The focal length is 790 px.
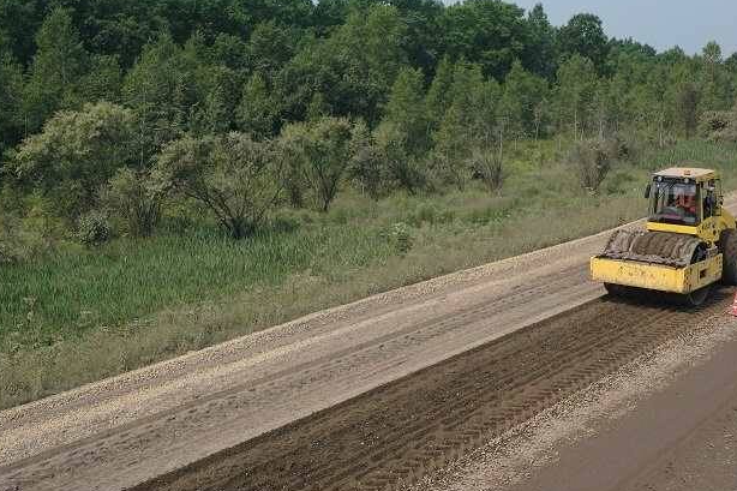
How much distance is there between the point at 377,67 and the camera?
67437 mm

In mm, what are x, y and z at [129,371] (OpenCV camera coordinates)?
(-3826, 2012, 13399)

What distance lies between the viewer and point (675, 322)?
49.6 ft

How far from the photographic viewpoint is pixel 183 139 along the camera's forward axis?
2808 cm

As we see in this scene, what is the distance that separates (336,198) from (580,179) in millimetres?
12302

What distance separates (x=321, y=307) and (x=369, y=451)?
684cm

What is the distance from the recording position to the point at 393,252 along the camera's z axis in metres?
23.1

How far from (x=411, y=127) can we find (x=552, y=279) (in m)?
30.6

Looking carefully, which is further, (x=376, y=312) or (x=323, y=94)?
(x=323, y=94)

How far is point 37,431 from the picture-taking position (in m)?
11.1

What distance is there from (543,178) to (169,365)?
32.6 meters

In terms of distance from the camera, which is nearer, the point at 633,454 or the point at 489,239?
the point at 633,454

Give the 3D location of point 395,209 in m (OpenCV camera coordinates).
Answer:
(1.16, -1.52, 33.31)

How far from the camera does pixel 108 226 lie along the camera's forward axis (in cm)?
2798

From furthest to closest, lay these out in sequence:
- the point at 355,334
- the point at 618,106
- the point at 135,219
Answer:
1. the point at 618,106
2. the point at 135,219
3. the point at 355,334

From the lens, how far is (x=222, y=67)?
165ft

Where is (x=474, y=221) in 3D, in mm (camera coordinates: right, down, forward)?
(4073, -918, 30025)

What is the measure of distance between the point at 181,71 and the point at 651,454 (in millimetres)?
44204

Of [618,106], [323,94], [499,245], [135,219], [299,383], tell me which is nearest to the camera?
[299,383]

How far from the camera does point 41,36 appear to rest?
5214 centimetres

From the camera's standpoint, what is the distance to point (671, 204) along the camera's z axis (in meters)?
16.4

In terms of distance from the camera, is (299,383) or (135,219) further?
(135,219)

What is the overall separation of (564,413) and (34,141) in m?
23.8
